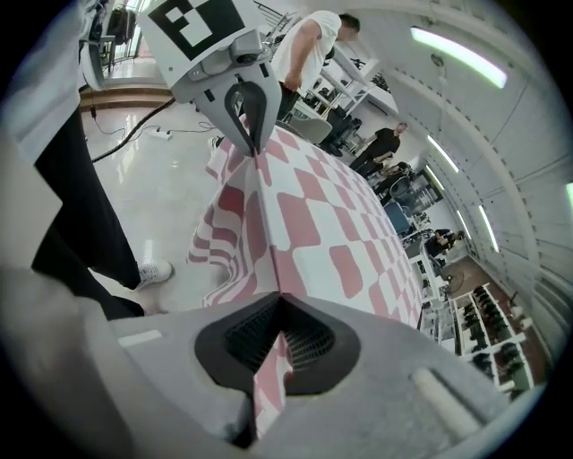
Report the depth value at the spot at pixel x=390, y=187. 209.3 cm
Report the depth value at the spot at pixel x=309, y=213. 22.6 cm
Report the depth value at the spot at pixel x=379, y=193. 245.2 cm
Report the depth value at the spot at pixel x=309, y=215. 22.3 cm
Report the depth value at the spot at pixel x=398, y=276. 34.4 cm
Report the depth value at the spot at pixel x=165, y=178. 82.1 cm
